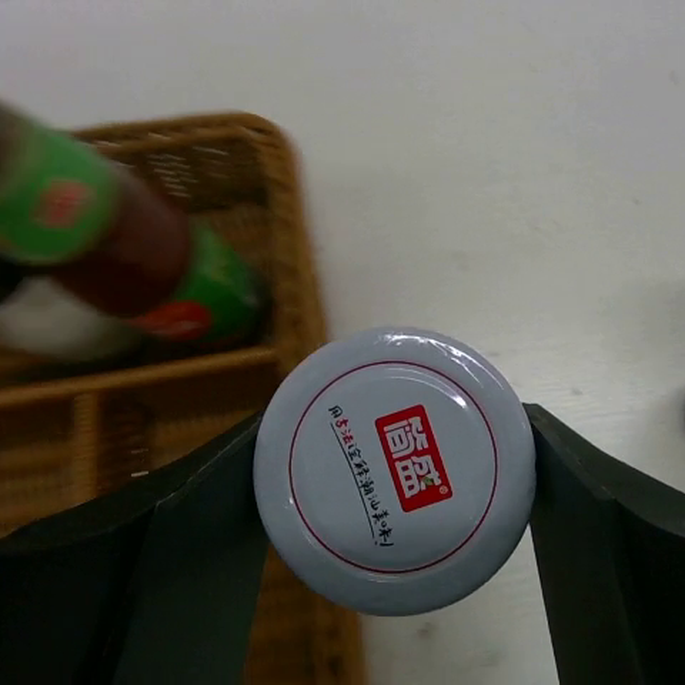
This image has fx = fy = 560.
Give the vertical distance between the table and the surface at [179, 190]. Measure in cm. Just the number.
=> 3
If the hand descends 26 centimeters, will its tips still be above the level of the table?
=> No
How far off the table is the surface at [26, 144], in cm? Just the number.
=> 17
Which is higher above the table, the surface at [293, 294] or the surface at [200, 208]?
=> surface at [293, 294]
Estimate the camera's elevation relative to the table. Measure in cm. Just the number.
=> 29
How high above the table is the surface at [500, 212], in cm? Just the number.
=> 0
